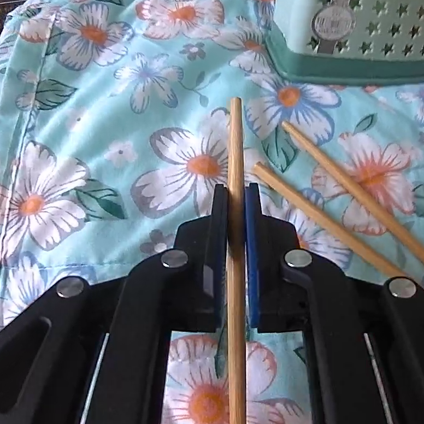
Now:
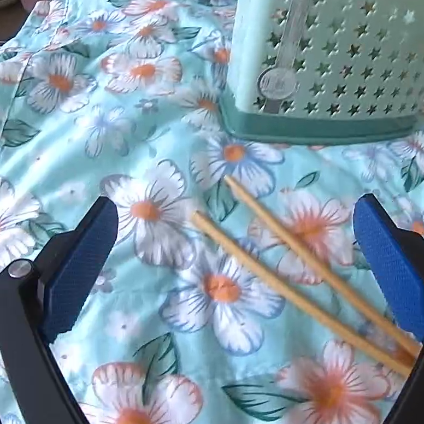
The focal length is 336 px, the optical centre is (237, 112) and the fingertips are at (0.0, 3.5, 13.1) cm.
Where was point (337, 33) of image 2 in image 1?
out of view
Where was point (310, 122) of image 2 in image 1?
[365, 63]
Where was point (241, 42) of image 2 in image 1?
out of view
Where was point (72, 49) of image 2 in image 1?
out of view
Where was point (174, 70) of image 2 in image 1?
[216, 11]
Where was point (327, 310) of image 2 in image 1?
[392, 262]
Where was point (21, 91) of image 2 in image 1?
[52, 48]
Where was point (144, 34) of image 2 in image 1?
out of view
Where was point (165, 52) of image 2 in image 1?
out of view
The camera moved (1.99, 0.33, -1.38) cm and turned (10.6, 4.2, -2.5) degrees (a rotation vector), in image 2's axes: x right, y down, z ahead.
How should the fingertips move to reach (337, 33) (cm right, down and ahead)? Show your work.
Same point in image 1: out of view, so can't triangulate
Depth ≈ 20.8 cm
Right of the camera ≈ 6.6 cm
Down from the camera ≈ -5.2 cm
From the fingertips = (right, down, depth) - fingertips = (6.6, -5.2, 20.8) - (0.0, 3.5, 13.1) = (6.6, -8.7, 7.7) cm
Is that point where the fingertips would close? no
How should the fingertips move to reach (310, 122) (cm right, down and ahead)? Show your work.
Same point in image 1: (365, 63)
Lens distortion: too large to triangulate
Depth ≈ 25.2 cm
Right of the camera = (x - centre x) · depth / focal length = (310 - 237) · 25.2 / 336 = 5.5 cm
Down from the camera = (y - centre y) · depth / focal length = (122 - 112) · 25.2 / 336 = 0.8 cm
From the fingertips = (right, down, depth) - fingertips = (5.5, 0.8, 25.2) - (0.0, 3.5, 13.1) = (5.5, -2.7, 12.1) cm
Is that point where the fingertips would close? no
